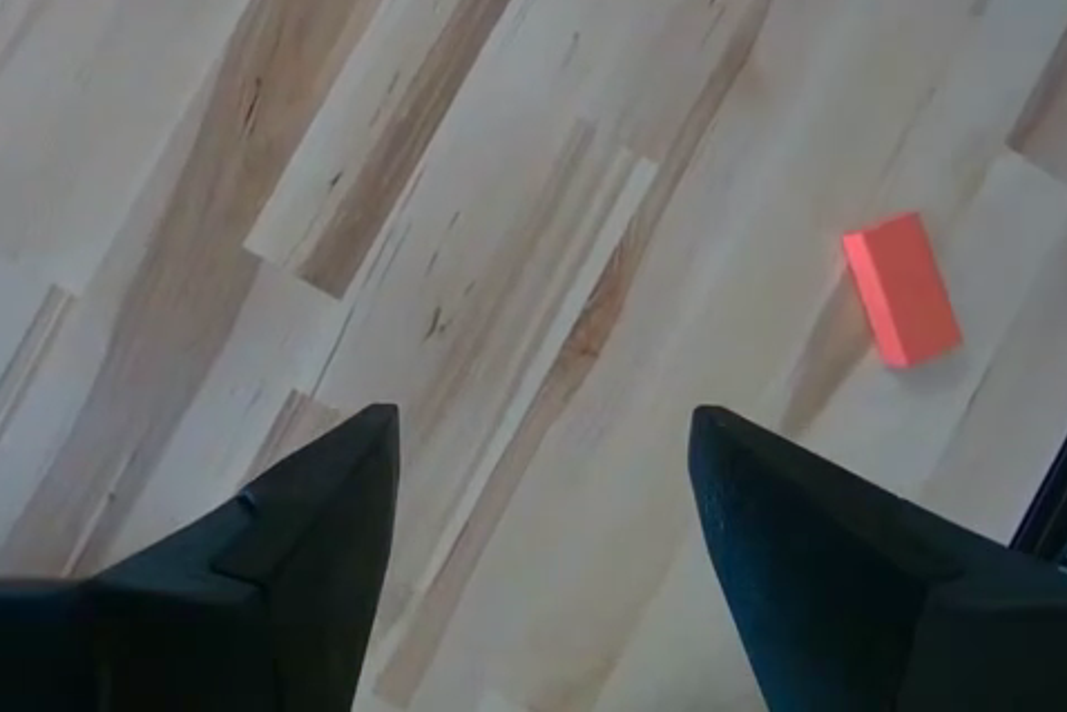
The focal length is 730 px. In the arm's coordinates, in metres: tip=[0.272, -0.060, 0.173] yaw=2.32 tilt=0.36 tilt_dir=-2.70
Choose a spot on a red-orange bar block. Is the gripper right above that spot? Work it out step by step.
Red-orange bar block: at (885, 251)
Going straight down, the gripper lands at: (465, 362)
Error right in the picture ≈ 0.176 m
Error up in the picture ≈ 0.047 m
Picture right, in the arm's axes = (cos(yaw), sin(yaw)) = (cos(2.32), sin(2.32)) = (-0.681, 0.732)
Picture up, in the arm's axes = (-sin(yaw), cos(yaw)) = (-0.732, -0.681)
Move = error right × picture right + error up × picture up = 0.176 × (-0.681, 0.732) + 0.047 × (-0.732, -0.681) = (-0.154, 0.097) m
New position = tip + move = (0.272, -0.060) + (-0.154, 0.097) = (0.118, 0.037) m
Length of the move = √((-0.154)² + 0.097²) = 0.182 m
Lined up (within 0.02 m)? 0.182 ≥ 0.02, so no
